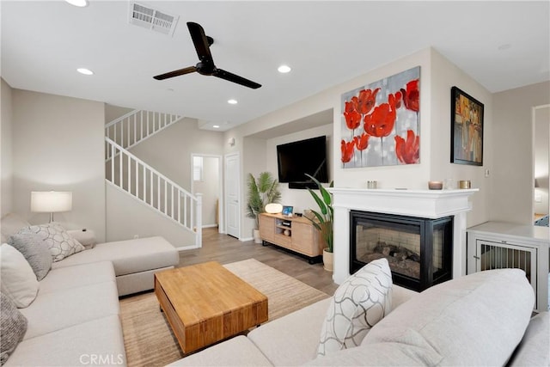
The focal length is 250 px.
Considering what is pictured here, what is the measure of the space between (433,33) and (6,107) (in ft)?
16.2

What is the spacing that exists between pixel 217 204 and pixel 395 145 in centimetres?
580

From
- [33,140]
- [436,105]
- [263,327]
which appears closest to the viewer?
[263,327]

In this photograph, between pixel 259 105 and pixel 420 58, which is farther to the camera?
pixel 259 105

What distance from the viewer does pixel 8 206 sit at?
3205 mm

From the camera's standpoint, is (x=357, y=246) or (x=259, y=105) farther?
(x=259, y=105)

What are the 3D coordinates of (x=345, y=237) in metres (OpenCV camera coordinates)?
(0.88, 0.68, 3.11)

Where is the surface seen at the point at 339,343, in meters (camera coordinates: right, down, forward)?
(0.25, 0.61, 0.94)

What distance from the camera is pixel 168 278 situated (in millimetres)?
2348

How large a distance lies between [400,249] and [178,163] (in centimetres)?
523

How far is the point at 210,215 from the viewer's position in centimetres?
738

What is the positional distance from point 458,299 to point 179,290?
6.52 feet

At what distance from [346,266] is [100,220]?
12.4ft

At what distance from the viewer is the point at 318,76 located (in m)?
3.03

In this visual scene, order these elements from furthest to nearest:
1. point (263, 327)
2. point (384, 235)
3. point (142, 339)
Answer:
point (384, 235)
point (142, 339)
point (263, 327)

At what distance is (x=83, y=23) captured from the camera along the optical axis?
202cm

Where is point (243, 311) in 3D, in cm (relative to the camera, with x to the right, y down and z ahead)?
(-23, 94, 182)

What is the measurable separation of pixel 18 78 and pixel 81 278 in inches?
108

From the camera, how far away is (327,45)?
2.36m

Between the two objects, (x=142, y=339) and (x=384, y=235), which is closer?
(x=142, y=339)

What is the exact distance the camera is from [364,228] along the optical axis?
2992mm

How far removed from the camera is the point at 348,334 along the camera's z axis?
94 cm

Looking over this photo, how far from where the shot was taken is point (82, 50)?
2418 millimetres
